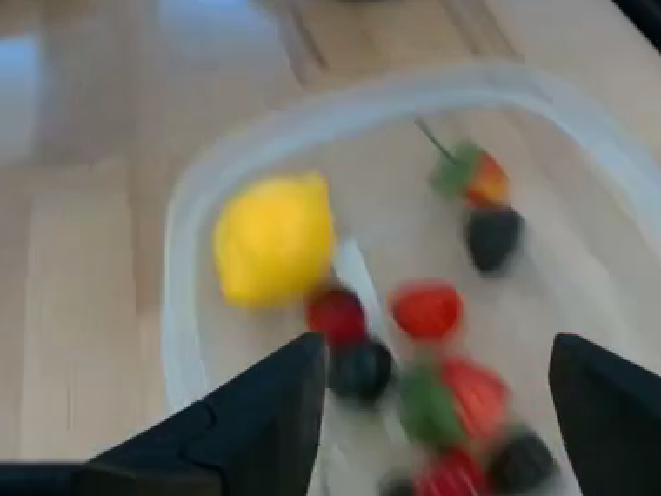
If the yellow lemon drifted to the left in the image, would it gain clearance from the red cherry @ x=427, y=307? yes
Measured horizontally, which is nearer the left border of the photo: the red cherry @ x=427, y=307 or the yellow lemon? the yellow lemon
